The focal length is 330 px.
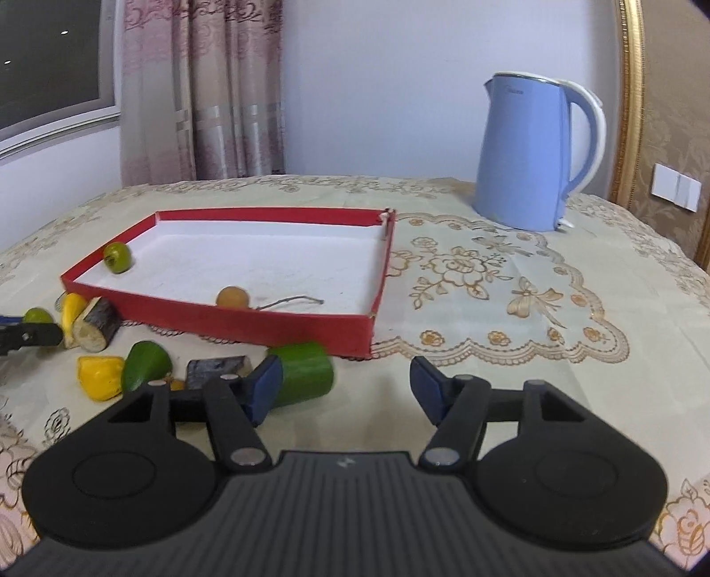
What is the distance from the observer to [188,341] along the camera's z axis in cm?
22.7

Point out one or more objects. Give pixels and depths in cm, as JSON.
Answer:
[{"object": "blue kettle", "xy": [530, 151], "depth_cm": 38.3}]

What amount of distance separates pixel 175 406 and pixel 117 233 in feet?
1.581

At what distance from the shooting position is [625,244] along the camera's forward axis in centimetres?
39.2

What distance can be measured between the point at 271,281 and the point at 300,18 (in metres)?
1.301

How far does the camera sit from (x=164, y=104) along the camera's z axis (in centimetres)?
78.3

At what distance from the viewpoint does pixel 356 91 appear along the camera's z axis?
3.564 ft

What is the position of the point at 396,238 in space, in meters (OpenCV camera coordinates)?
(0.060, -0.050, 0.382)

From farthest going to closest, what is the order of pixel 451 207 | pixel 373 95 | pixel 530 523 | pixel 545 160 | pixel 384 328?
pixel 373 95 → pixel 451 207 → pixel 545 160 → pixel 384 328 → pixel 530 523

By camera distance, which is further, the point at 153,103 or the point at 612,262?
the point at 153,103

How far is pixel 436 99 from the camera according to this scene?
3.147 ft

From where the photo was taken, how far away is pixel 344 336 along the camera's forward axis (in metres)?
0.202

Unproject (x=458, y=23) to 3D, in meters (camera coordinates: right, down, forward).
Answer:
(0.369, -0.835, 0.783)

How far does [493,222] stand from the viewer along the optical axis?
44.6cm

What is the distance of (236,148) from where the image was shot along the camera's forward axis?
3.361 feet

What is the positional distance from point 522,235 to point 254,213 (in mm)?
353

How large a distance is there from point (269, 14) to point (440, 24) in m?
0.668

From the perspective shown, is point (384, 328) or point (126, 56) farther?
point (126, 56)
